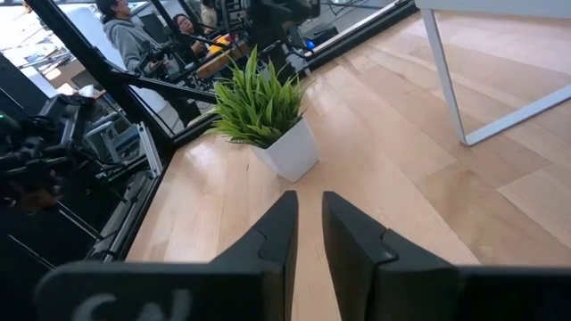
Question: I need the approach-axis distance from the fingertips to the white pot at (292, 152). Give it in cm.
Answer: Something like 26.4 cm.

Question: Exercise: find the lateral displacement from the fingertips to the white pot at (292, 152). Give it in cm.
Answer: From here, 0.2 cm left.

